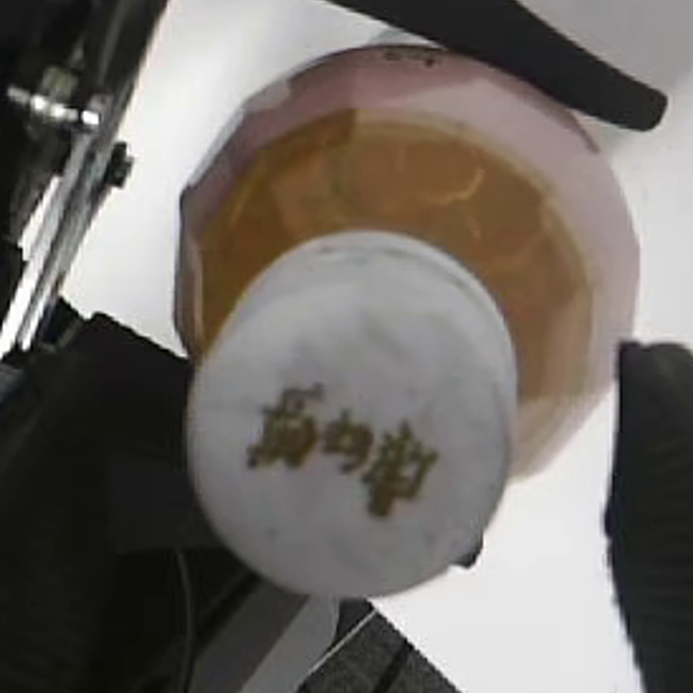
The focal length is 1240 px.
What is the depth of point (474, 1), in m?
0.169
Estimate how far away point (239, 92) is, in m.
0.334
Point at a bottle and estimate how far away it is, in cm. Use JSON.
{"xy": [408, 269], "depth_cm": 11.5}
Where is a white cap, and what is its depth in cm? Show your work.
Location: (352, 408)
Opposite edges: (351, 233), (351, 595)
Span in the image = 595 - 233 = 362 px
Actual span ≈ 3.3 cm
Distance from the camera = focal length * actual span / span in the image = 1240 * 3.3 / 362 = 11.3 cm
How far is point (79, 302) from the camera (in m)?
0.353
